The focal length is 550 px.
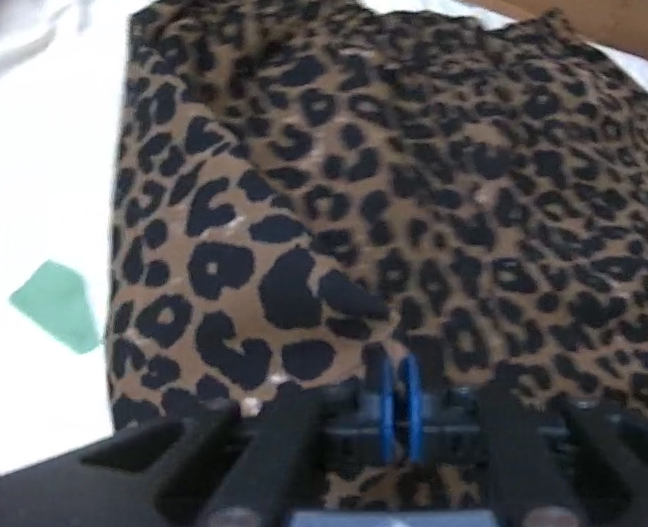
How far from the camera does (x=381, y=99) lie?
0.312 m

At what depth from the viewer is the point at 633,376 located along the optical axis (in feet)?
0.895

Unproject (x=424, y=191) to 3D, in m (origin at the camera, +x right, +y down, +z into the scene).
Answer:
(0.058, -0.042, 0.305)

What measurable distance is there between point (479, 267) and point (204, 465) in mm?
242

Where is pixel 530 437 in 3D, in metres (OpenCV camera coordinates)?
(0.033, 0.029, 0.079)

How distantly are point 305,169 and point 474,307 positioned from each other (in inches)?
4.88

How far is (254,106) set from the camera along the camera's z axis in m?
0.327

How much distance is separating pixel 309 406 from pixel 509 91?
1.069 feet

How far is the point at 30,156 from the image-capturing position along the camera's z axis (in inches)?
11.43

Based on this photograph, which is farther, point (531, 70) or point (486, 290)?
point (531, 70)

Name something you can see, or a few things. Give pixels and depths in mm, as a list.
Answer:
- leopard-print skirt [473,174]: 311 mm

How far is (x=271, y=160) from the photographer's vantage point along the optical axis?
1.007 feet

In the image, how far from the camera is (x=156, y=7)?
31.7 centimetres

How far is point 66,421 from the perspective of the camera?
0.233 meters

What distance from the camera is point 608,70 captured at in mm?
393

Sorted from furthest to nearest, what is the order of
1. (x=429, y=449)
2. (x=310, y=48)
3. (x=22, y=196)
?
1. (x=310, y=48)
2. (x=22, y=196)
3. (x=429, y=449)

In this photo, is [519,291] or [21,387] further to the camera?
[519,291]

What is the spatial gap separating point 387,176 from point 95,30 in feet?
0.801
